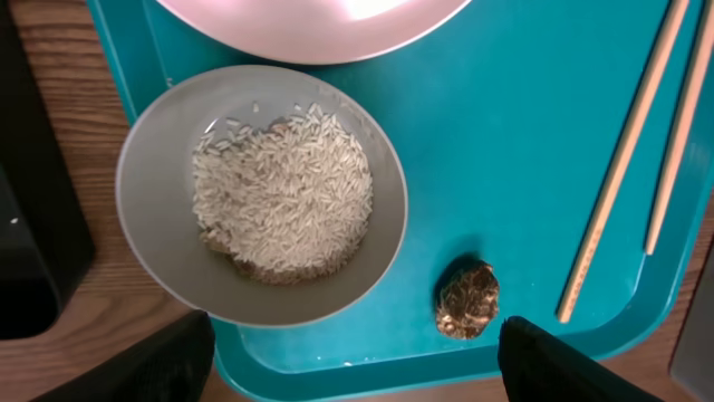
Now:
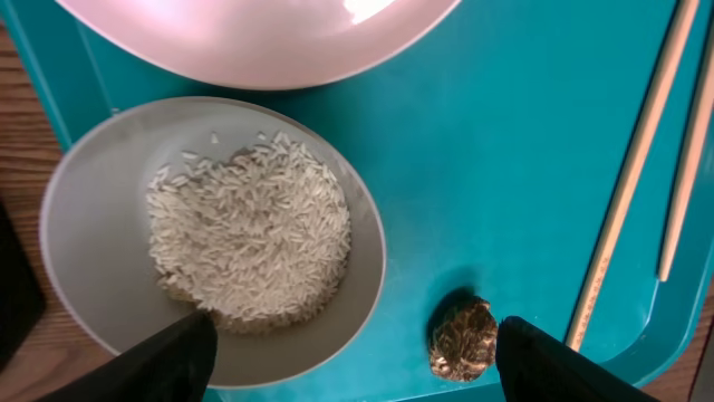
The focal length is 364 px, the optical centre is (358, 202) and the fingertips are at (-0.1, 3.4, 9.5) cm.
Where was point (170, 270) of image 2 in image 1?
[210, 226]
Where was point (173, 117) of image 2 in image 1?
[224, 86]
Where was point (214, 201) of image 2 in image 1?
[254, 164]
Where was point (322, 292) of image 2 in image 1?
[346, 248]
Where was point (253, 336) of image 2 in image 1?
[282, 286]
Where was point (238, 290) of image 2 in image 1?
[271, 244]
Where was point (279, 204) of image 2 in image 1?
[311, 168]
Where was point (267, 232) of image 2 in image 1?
[299, 193]
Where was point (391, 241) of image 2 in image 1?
[412, 204]
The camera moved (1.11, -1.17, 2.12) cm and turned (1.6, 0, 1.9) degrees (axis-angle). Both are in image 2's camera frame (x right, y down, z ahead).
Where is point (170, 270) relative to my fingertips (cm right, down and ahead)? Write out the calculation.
Same point in image 1: (210, 226)
Lens distortion: small
Without the rotation = (210, 226) rotated by (-1.6, 0, -1.9) degrees = (211, 241)
Parallax in x = 211 - 170 = 41 px
Pixels from centre = 211 - 358 = -147 px
Depth = (focal length * move right - pixels from centre * move ahead) / parallax = (364 * 1.11 - (-147) * 2.12) / 41 = (404.04 - (-311.64)) / 41 = 715.68 / 41 = 17.5 cm
Right of the camera = (x - centre x) * depth / focal length = (170 - 358) * 17.5 / 364 = -9.0 cm
Down from the camera = (y - centre y) * depth / focal length = (270 - 202) * 17.5 / 364 = 3.3 cm
Offset = (right, down, depth) - fingertips = (-9.0, 3.3, 17.5) - (-0.1, 3.4, 9.5) = (-8.9, -0.1, 8.0) cm
Between the fingers? no
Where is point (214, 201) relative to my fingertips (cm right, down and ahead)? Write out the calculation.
Same point in image 1: (254, 164)
Lens distortion: small
Without the rotation = (254, 164) rotated by (-1.6, 0, -1.9) degrees = (253, 178)
Parallax in x = 253 - 214 = 39 px
Pixels from centre = 253 - 358 = -105 px
Depth = (focal length * move right - pixels from centre * move ahead) / parallax = (364 * 1.11 - (-105) * 2.12) / 39 = (404.04 - (-222.6)) / 39 = 626.64 / 39 = 16.1 cm
Right of the camera = (x - centre x) * depth / focal length = (214 - 358) * 16.1 / 364 = -6.4 cm
Down from the camera = (y - centre y) * depth / focal length = (201 - 202) * 16.1 / 364 = 0.0 cm
Offset = (right, down, depth) - fingertips = (-6.4, 0.0, 16.1) - (-0.1, 3.4, 9.5) = (-6.3, -3.4, 6.6) cm
Between the fingers? no
